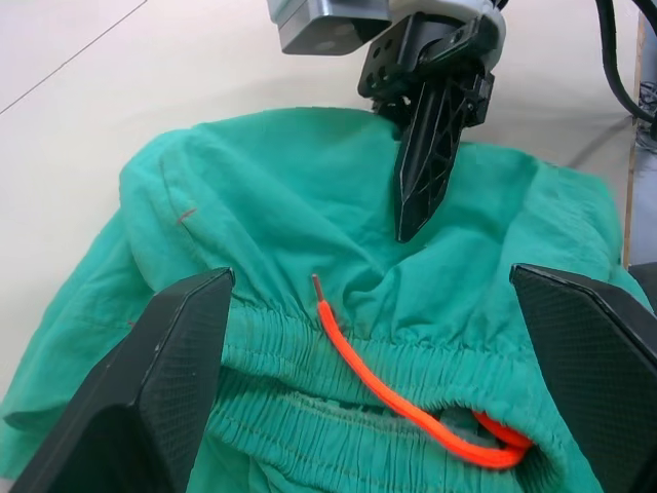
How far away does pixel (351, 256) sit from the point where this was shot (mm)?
173 mm
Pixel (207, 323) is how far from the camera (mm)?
82 mm
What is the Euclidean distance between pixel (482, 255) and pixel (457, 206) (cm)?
2.9 cm
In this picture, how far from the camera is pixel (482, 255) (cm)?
18.4 cm
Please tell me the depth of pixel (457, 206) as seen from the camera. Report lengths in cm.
19.9 cm
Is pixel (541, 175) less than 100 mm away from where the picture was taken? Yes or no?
no
